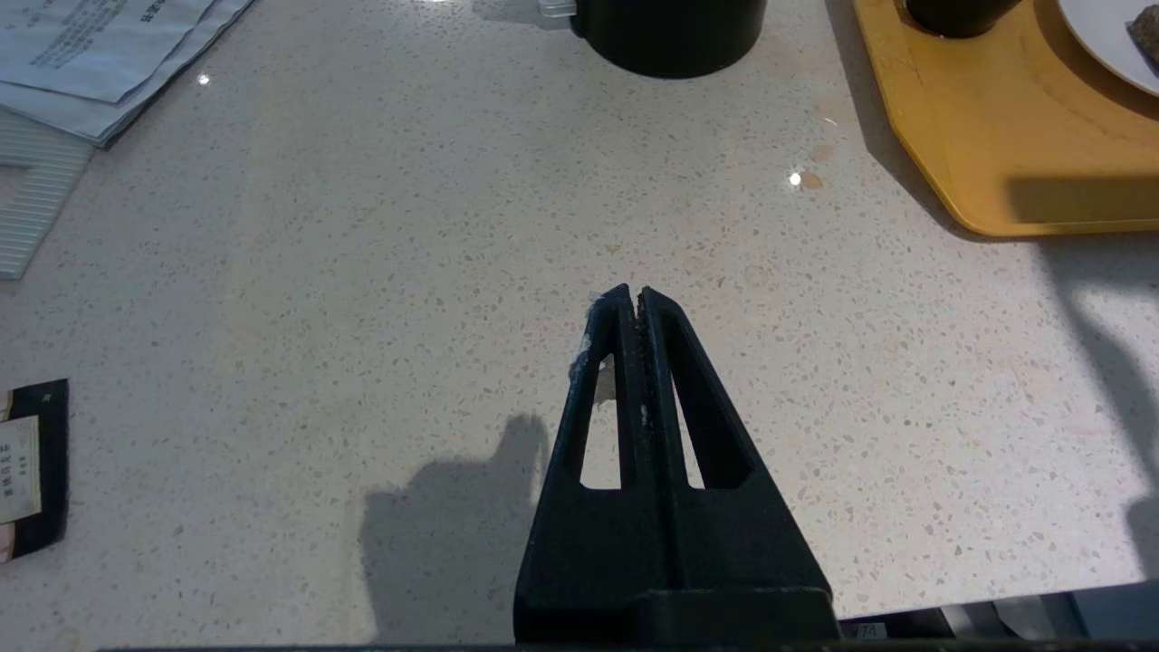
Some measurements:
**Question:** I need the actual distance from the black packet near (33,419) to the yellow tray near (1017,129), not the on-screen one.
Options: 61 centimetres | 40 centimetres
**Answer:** 61 centimetres

